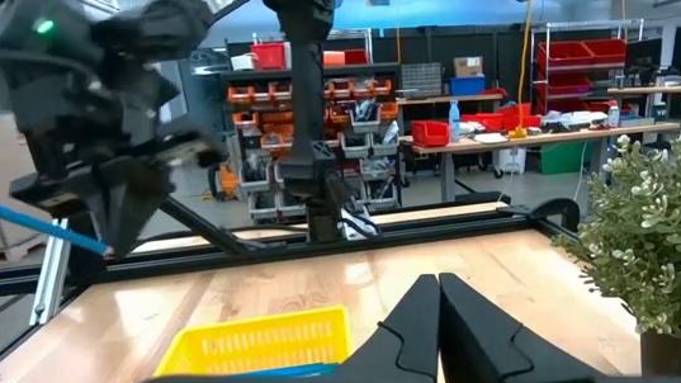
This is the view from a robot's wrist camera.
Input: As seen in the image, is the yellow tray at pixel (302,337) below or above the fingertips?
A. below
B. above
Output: A
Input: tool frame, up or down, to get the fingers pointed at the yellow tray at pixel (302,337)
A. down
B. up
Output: A
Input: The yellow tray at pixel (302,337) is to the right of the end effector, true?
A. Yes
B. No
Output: B
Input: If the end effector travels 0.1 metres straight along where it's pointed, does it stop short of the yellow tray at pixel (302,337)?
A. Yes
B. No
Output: A
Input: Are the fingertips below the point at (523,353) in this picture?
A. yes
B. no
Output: B
